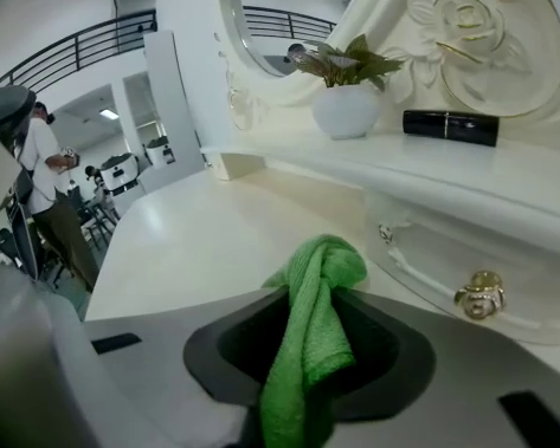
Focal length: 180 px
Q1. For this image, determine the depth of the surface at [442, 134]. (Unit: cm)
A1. 8.4 centimeters.

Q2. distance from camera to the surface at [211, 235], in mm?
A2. 248 millimeters.

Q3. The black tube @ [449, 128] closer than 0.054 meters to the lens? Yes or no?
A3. No.

